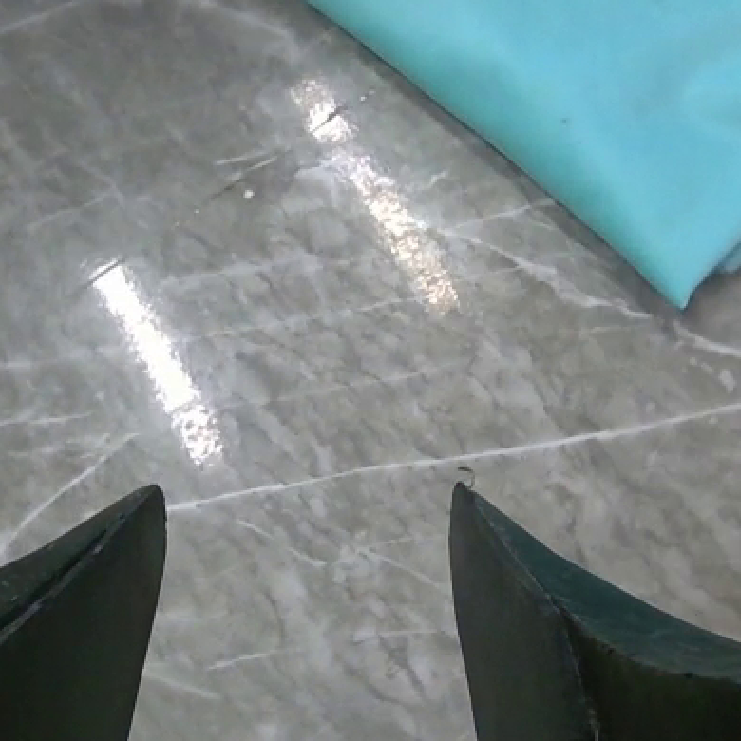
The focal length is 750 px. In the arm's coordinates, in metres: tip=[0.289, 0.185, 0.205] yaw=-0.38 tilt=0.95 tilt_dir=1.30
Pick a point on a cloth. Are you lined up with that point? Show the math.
Cloth: pixel (677, 99)
Spot straight below the gripper: (388, 482)
Error right in the image ≈ 0.123 m
Error up in the image ≈ 0.162 m
Image right, in the arm's axes = (cos(yaw), sin(yaw)) = (cos(-0.38), sin(-0.38)) = (0.929, -0.371)
Image up, in the arm's axes = (-sin(yaw), cos(yaw)) = (0.371, 0.929)
Move = error right × image right + error up × image up = 0.123 × (0.929, -0.371) + 0.162 × (0.371, 0.929) = (0.174, 0.105) m
New position = tip + move = (0.289, 0.185) + (0.174, 0.105) = (0.463, 0.290) m
Distance to move = √(0.174² + 0.105²) = 0.203 m
Lined up (within 0.02 m)? 0.203 ≥ 0.02, so no
